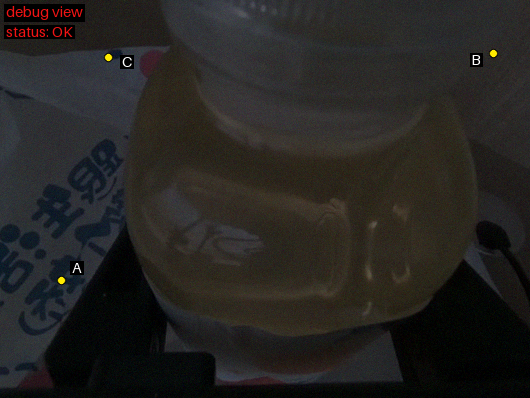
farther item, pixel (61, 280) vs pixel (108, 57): pixel (61, 280)
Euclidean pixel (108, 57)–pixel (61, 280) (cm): 11.7
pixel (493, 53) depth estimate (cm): 28.6
